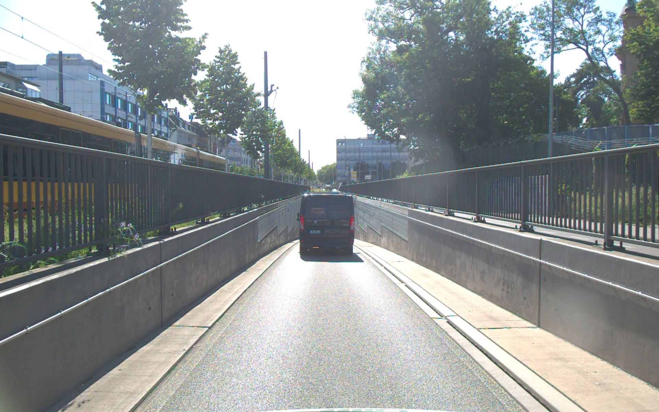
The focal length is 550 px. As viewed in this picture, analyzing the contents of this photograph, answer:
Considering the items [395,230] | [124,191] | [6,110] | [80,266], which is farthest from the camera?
[395,230]

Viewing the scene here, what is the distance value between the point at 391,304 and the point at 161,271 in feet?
12.9

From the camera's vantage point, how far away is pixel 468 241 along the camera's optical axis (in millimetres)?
10829

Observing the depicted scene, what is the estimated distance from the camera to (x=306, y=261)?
677 inches

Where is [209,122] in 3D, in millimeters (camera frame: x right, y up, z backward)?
(-4967, 3022, -21872)

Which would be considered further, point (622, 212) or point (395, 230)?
point (395, 230)

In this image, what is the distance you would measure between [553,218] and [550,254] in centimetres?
71

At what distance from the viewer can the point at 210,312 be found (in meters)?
7.84

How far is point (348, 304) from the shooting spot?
904 cm

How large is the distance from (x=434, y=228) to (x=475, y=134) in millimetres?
35126

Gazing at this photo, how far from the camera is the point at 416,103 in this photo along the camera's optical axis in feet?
148

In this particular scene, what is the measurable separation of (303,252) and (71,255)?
14.9 metres

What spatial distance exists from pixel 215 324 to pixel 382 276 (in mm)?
6546

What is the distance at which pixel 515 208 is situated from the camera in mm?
8835

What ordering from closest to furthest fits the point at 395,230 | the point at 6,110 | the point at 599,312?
the point at 599,312
the point at 6,110
the point at 395,230

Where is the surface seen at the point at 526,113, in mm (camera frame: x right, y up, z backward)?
(21931, 9770, -63479)

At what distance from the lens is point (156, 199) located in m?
7.54

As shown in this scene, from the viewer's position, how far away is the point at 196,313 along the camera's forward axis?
7832 mm

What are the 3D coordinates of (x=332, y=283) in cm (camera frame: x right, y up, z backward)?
(-5, -163, -1166)

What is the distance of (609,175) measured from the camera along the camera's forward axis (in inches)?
233

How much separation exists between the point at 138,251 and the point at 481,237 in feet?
20.0

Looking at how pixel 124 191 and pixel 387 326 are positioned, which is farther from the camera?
pixel 387 326

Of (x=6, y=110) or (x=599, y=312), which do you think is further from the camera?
(x=6, y=110)
